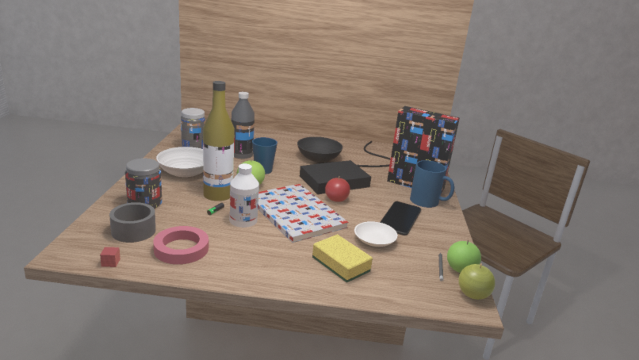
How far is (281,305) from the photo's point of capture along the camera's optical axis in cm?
97.4

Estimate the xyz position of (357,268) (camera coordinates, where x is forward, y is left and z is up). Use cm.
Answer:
(103.9, -7.9, -18.2)

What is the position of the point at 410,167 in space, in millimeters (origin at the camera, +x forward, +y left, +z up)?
(1456, -263, 36)

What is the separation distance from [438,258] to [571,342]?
1.558 metres

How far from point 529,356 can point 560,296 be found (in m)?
0.569

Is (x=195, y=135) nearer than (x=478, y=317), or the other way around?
(x=478, y=317)

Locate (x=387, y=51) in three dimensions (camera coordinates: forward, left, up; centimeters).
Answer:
(167.0, -22.6, 42.7)

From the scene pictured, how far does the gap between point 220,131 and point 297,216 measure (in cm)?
28.0

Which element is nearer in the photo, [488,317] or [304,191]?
[488,317]

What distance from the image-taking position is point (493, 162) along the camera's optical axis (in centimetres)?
234.2

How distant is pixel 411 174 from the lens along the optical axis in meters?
1.460

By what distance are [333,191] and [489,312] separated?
50.4 centimetres

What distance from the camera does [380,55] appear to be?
1678 millimetres

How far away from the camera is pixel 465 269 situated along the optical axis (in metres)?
1.017

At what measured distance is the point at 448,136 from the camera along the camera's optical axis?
1374 millimetres

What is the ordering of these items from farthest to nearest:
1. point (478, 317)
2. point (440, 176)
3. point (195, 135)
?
point (195, 135), point (440, 176), point (478, 317)

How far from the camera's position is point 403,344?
219.0 centimetres

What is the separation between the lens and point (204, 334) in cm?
214.4

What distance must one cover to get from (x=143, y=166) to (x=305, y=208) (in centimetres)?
40.0

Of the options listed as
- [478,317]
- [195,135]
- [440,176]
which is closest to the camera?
[478,317]

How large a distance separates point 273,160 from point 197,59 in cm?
53.4

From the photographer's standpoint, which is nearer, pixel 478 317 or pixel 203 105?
pixel 478 317

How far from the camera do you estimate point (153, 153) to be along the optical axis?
1.535 meters
